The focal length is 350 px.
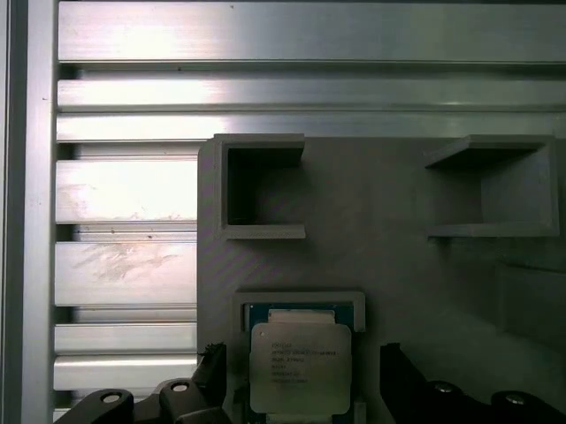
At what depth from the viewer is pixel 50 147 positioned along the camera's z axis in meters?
0.17

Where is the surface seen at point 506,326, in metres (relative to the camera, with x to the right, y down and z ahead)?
(0.105, 0.052, 0.162)

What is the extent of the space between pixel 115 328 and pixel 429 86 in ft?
0.64

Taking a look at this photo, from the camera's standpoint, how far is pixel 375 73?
0.18 meters

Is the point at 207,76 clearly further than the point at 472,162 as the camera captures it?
Yes

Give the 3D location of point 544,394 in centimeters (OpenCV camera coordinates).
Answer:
(12.5, 8.5, 16.4)

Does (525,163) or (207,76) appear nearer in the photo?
(525,163)

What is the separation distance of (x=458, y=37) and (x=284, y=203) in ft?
0.40

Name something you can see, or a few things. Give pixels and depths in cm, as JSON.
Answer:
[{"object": "grey fixture", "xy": [399, 264], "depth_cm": 16.5}, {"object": "cpu", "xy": [300, 367], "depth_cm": 14.7}]

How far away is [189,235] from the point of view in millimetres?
171

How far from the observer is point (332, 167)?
0.17 metres

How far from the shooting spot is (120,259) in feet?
0.56

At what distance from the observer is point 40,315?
0.17 meters

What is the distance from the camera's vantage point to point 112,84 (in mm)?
173

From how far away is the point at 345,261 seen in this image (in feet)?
0.54

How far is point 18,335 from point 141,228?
78 mm

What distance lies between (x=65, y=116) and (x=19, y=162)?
3.1cm
